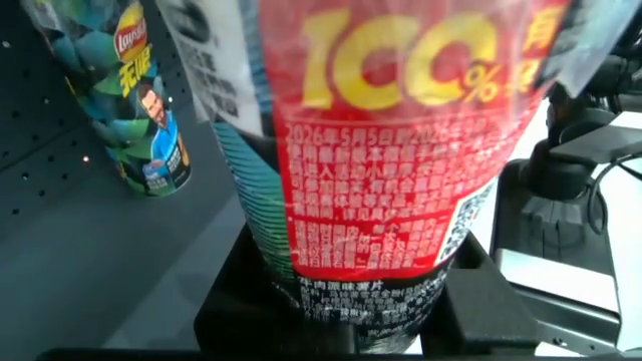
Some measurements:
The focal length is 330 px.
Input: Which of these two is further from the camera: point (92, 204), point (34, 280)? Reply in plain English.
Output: Point (92, 204) is farther.
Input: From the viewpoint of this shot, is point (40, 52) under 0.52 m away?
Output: yes
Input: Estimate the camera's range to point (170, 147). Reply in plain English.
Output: Point (170, 147) sits about 0.298 m away.
